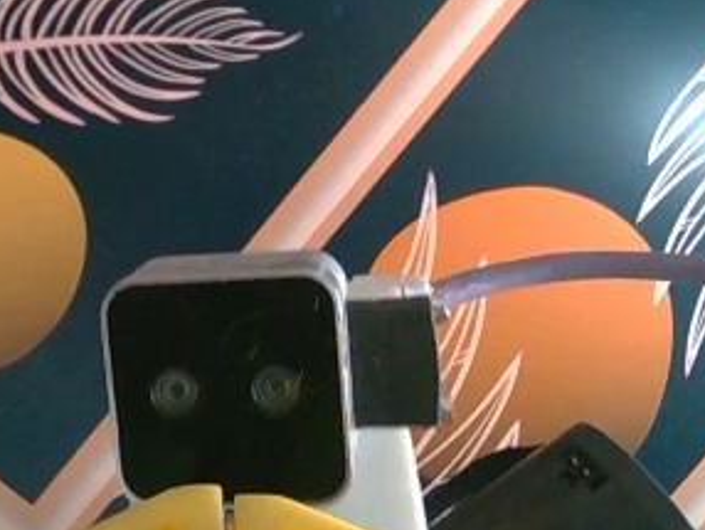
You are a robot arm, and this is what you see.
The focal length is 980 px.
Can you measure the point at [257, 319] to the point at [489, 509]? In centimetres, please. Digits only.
11.8
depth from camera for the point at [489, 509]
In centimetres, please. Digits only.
26.1
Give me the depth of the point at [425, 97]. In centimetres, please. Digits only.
67.7
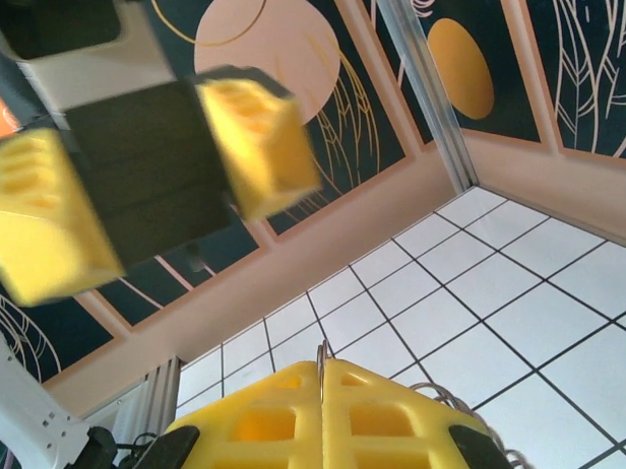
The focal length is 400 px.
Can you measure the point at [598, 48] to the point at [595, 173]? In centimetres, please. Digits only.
16.9
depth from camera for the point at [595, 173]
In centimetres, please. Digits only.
51.9
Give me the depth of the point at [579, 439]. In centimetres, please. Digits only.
36.3
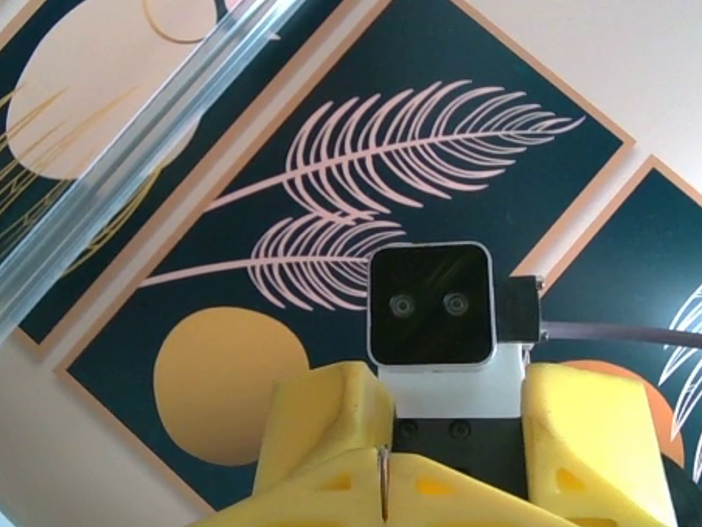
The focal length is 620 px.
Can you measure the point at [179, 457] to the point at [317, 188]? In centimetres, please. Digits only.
34.0
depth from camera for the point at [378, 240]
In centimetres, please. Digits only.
69.3
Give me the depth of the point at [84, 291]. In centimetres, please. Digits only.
71.4
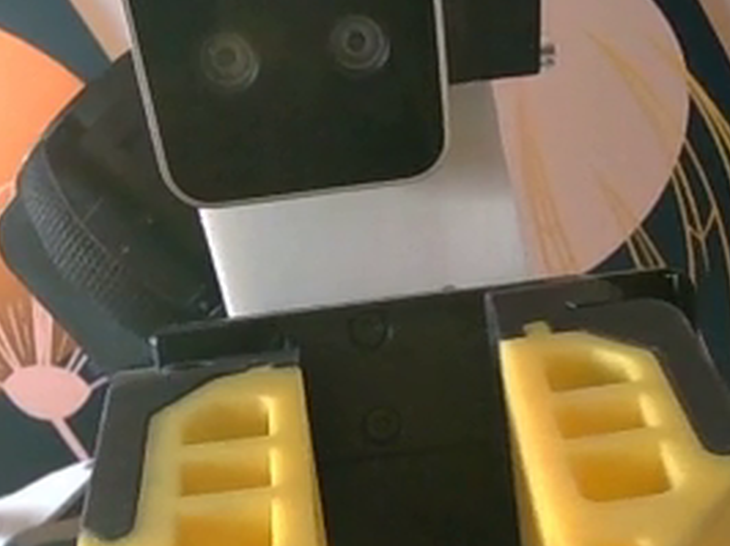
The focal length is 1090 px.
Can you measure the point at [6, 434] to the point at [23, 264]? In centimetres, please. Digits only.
55.0
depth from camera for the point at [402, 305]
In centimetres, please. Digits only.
16.5
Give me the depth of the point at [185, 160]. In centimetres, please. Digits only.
16.8
